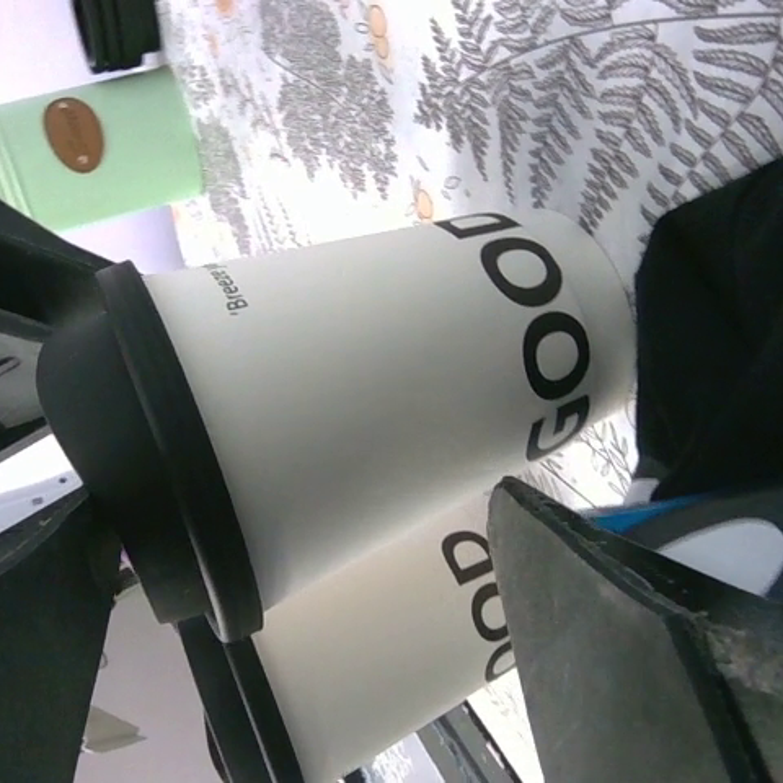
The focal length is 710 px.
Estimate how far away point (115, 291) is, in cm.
12.7
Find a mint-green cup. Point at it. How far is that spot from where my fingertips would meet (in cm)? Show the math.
Where the fingertips would meet: pixel (309, 486), depth ≈ 14.9 cm
Mint-green cup: pixel (88, 147), depth ≈ 52.2 cm
Forward = object depth - fingertip depth = 52.2 - 14.9 = 37.3 cm
Right of the fingertips ≈ -16.6 cm
Down from the fingertips ≈ -20.6 cm
Straight-line distance = √(forward² + right² + down²) = √(37.3² + (-16.6)² + (-20.6)²) = 45.7 cm
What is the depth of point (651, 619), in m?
0.08
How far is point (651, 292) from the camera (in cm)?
13.6
